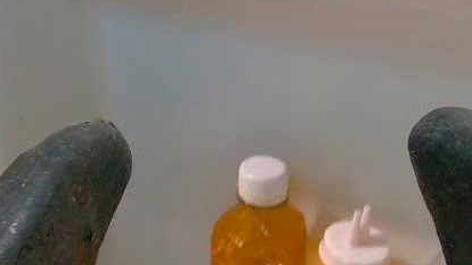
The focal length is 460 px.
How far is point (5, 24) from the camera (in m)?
0.251
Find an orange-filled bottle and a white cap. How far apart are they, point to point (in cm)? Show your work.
Orange-filled bottle: pixel (260, 237), depth ~ 25.6 cm
White cap: pixel (354, 248), depth ~ 23.8 cm
Difference in the image plane ~ 4.8 cm
Depth difference = 25.6 - 23.8 = 1.8 cm
Total distance = sqrt(difference in the image plane**2 + depth difference**2) = sqrt(4.8**2 + 1.8**2) = 5.1 cm
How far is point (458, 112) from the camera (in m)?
0.090
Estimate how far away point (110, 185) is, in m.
0.089
